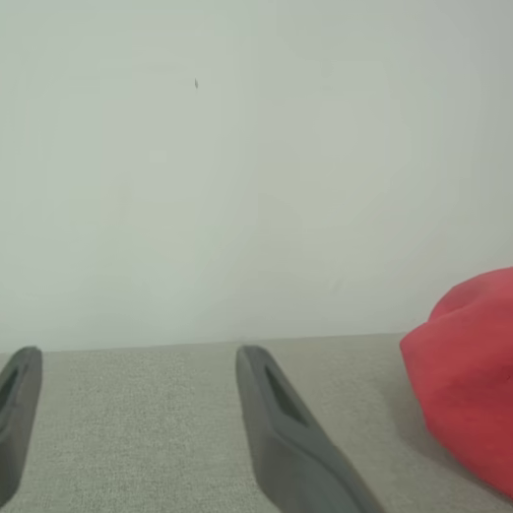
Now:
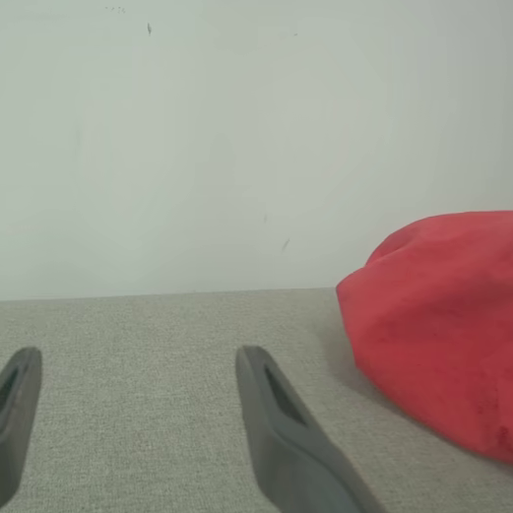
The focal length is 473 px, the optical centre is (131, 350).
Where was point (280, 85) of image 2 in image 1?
[326, 132]
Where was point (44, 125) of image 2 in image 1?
[93, 180]
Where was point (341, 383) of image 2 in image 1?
[410, 447]
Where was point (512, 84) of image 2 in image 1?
out of view
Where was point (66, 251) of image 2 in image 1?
[114, 300]
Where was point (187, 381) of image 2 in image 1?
[246, 444]
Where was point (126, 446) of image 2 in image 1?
out of view
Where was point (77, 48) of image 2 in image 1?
[125, 107]
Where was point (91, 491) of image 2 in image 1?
out of view
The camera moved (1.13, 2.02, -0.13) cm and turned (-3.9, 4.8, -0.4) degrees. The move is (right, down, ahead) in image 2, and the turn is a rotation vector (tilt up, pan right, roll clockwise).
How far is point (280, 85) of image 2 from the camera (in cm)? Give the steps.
Match in image 1: (326, 132)
Lens distortion: too large to triangulate
Estimated depth ≈ 55.1 cm
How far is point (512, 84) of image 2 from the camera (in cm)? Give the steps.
Match in image 1: out of view, so can't triangulate
Estimated depth ≈ 57.1 cm
